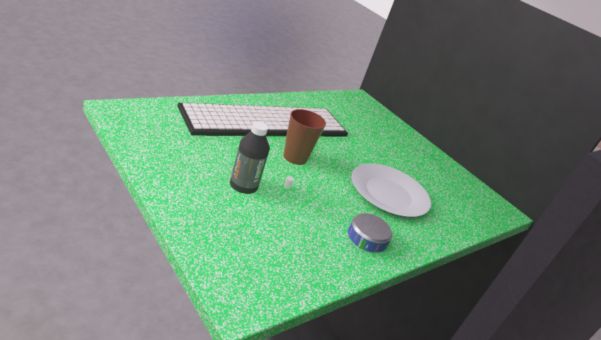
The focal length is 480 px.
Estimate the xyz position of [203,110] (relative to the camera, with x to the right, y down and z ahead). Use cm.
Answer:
(-23.5, -14.4, 116.6)

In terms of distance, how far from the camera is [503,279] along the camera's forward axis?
1.044 feet

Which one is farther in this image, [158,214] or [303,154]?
[303,154]

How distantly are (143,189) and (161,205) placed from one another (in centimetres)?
5.3

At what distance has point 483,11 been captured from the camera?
1.253 metres

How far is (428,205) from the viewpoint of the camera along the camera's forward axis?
1.109 m

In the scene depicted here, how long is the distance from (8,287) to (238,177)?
1.211 m

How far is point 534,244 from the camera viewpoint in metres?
0.298

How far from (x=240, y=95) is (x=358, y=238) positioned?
0.598 meters

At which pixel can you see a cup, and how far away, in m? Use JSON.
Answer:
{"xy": [302, 135], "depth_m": 1.065}

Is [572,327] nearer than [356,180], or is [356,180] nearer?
[572,327]

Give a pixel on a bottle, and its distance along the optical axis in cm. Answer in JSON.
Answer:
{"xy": [250, 160], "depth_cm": 92.8}

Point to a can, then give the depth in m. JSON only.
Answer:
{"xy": [370, 232], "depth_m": 0.928}

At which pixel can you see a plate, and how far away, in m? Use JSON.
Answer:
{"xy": [391, 190], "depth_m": 1.140}

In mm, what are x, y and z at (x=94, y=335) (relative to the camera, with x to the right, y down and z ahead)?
(-693, 557, 1617)

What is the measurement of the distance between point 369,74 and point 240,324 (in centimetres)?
108.3

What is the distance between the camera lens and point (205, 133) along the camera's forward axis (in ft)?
3.617

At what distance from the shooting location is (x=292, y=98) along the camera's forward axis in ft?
4.618

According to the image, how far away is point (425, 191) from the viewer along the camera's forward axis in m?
1.155

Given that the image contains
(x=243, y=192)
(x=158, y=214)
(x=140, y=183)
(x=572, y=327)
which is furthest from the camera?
(x=243, y=192)

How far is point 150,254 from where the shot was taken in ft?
6.474
